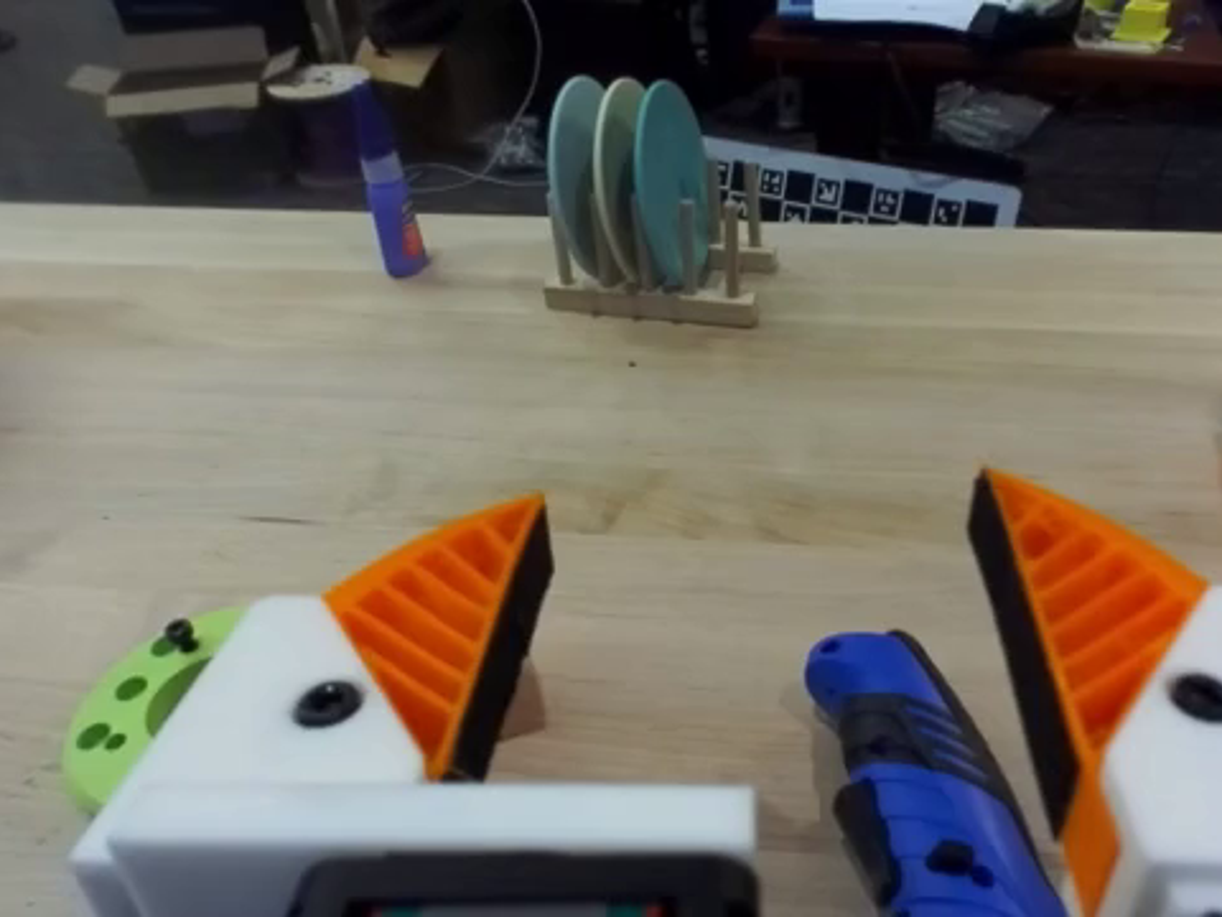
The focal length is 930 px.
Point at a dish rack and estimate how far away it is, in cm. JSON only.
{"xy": [647, 217], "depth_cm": 50.6}
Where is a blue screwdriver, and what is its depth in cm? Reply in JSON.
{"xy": [935, 790], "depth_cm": 27.1}
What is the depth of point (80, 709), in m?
0.32
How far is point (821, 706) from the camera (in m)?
0.32
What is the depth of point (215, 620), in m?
0.35
